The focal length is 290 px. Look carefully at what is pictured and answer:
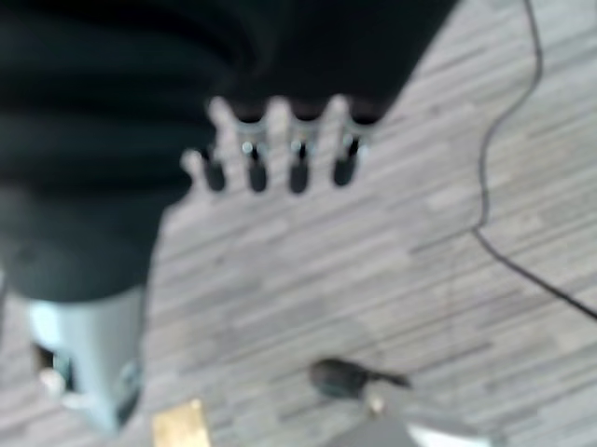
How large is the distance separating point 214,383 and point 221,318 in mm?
125

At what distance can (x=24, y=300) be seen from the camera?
12.2 centimetres

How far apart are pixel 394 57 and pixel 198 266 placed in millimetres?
591

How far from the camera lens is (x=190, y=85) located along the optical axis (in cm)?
6.7

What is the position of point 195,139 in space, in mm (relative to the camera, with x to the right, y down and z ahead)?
(-31, -34, 102)

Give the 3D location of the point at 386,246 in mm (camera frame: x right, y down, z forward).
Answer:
(204, 17, 588)

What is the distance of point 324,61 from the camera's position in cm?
8.4

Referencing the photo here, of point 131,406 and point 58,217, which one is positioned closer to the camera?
point 58,217

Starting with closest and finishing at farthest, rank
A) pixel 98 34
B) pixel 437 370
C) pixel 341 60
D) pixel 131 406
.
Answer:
pixel 98 34, pixel 341 60, pixel 131 406, pixel 437 370

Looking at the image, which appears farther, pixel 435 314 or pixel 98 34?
pixel 435 314

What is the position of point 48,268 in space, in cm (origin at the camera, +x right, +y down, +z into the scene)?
(-9.0, 1.2, 11.2)

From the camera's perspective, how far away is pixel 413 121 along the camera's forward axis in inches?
23.80

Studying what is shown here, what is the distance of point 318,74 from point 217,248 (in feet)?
1.845

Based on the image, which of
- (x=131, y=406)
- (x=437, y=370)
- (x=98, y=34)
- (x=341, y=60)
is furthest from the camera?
(x=437, y=370)

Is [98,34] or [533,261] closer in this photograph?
[98,34]

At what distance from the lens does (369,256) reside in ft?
1.935

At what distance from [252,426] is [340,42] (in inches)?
25.56

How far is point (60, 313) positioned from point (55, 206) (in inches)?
2.29

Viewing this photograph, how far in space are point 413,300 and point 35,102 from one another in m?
0.613

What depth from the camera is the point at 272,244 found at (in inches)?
24.12

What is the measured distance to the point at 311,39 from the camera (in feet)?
0.265

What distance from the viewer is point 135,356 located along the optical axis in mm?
173

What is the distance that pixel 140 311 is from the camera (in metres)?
0.154
